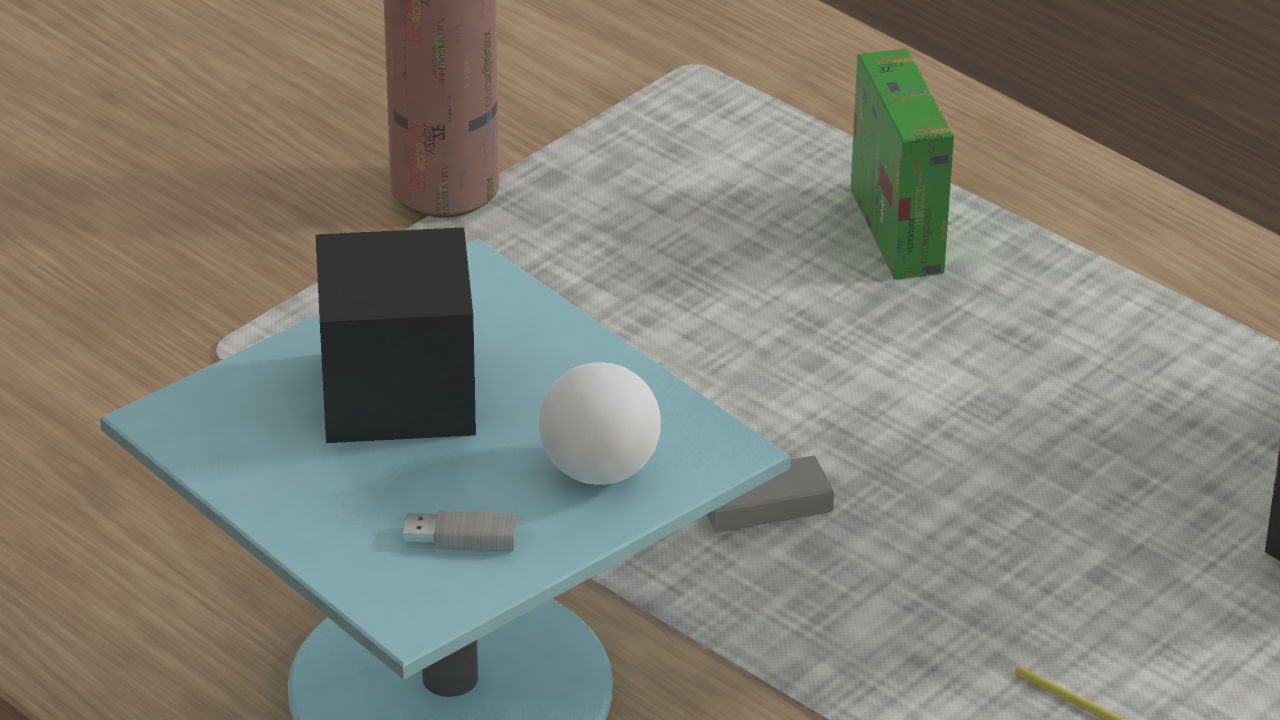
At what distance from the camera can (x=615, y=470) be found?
142.8 centimetres

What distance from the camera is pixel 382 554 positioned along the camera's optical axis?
4.641 ft

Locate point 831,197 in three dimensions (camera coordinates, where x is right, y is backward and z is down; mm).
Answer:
(94, -1844, -80)

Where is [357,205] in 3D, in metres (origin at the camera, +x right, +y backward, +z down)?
(-0.138, -1.838, -0.076)

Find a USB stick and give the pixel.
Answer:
(463,529)

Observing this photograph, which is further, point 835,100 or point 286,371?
point 835,100

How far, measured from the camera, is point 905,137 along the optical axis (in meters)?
1.743

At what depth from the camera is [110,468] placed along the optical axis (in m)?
1.671

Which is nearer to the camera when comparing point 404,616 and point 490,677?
point 404,616

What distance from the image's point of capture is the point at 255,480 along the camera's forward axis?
1449 millimetres

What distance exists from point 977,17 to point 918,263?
1600mm

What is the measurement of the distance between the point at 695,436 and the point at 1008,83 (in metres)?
1.839

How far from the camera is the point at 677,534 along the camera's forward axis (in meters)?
1.635

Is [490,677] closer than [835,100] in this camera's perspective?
Yes

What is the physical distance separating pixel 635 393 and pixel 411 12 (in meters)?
0.387

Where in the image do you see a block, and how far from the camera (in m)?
[779,498], 1.634 m

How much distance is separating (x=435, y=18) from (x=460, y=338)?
0.346 meters

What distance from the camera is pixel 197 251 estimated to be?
1.806m

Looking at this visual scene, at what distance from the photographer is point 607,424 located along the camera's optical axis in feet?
4.654
